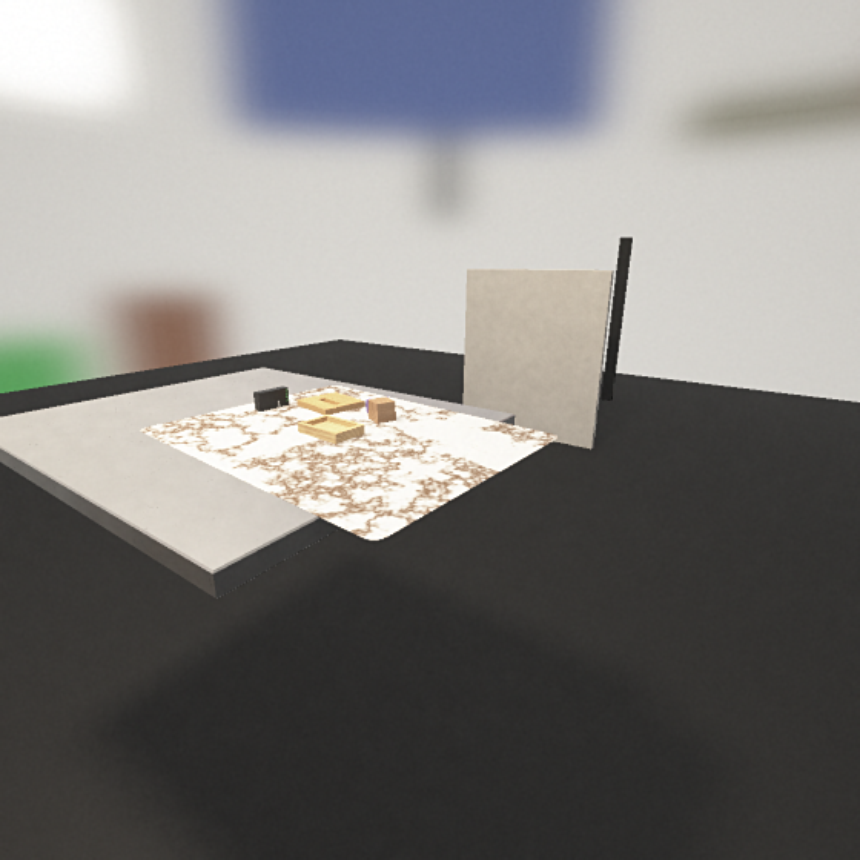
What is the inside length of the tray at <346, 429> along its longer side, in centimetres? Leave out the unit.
7.4
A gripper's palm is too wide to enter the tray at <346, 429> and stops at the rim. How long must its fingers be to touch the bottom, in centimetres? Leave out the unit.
0.9
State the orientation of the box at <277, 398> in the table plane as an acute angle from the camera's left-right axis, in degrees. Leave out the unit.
51
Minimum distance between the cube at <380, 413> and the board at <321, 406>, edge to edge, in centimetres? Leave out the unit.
6.6
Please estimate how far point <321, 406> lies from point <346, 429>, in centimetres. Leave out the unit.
15.8
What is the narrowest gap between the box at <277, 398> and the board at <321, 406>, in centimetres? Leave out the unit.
1.6
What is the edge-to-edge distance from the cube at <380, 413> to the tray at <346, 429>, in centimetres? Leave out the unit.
5.0
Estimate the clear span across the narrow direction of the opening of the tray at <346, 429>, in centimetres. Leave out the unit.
4.7
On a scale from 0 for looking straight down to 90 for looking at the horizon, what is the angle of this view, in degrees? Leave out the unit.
72
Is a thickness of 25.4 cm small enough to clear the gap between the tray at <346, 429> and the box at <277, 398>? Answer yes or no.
No
